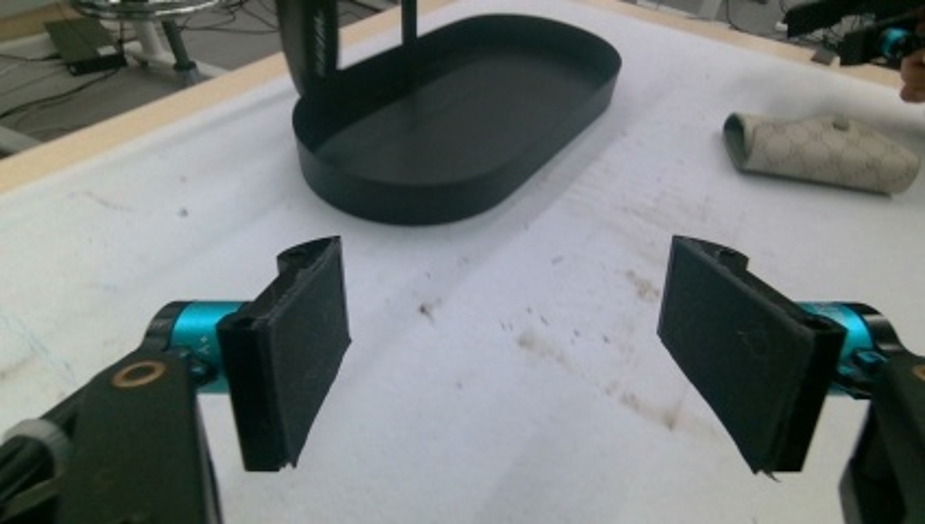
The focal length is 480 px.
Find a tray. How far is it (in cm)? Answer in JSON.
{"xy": [459, 121], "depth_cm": 36.8}
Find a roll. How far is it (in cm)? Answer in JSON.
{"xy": [821, 153], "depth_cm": 32.1}
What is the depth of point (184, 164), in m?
0.304
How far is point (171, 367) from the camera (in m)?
0.065
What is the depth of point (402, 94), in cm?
38.5
